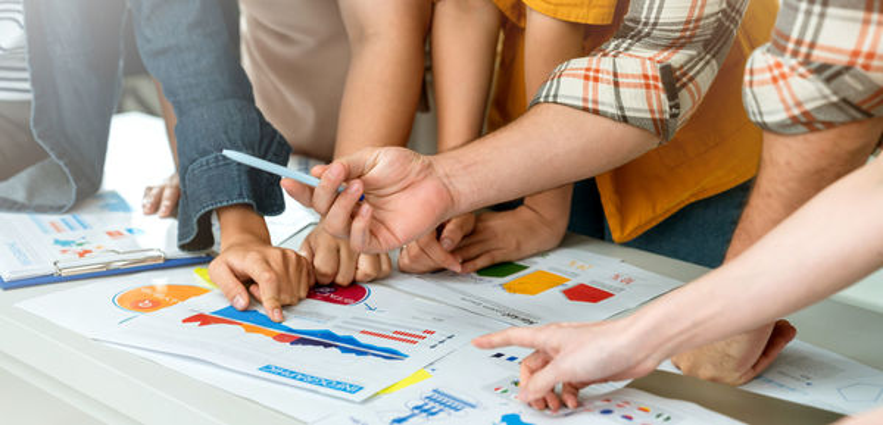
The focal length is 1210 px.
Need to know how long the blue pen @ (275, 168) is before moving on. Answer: 12 centimetres
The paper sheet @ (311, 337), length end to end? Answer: 33 centimetres
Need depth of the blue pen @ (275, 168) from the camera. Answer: 100 centimetres
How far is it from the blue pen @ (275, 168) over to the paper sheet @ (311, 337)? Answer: 14 centimetres
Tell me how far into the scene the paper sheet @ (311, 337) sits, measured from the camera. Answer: 100 centimetres
